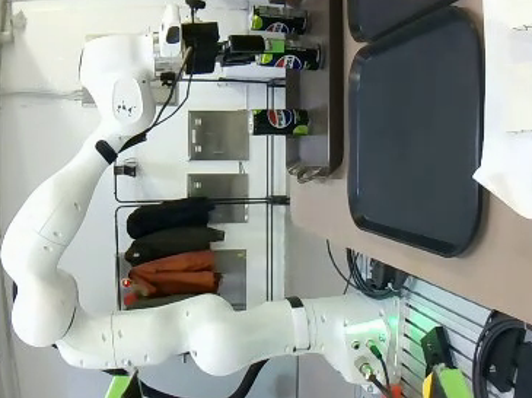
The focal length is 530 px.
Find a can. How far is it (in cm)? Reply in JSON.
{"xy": [267, 121], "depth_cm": 97.8}
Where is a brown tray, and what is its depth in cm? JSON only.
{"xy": [312, 91], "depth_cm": 98.6}
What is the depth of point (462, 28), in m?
0.497
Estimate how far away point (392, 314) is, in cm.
97.9
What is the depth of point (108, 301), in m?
4.096
